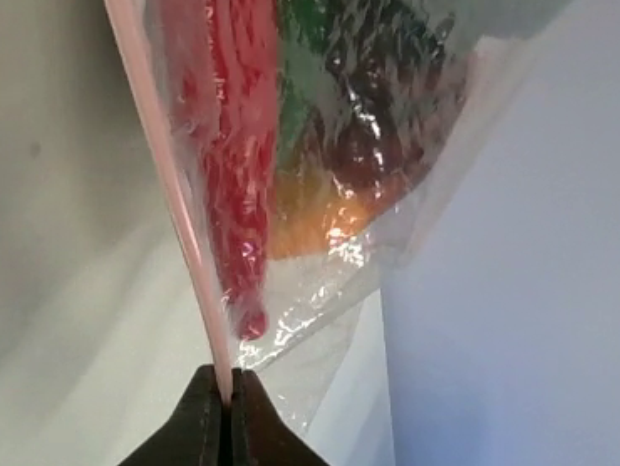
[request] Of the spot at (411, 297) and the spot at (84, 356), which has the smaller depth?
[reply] the spot at (84, 356)
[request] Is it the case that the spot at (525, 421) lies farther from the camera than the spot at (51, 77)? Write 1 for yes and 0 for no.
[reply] 1
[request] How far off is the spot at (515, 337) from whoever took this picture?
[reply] around 516 mm
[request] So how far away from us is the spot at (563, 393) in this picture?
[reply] around 532 mm
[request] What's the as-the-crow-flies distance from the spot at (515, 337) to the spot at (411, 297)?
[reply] around 84 mm
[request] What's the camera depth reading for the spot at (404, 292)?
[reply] around 528 mm
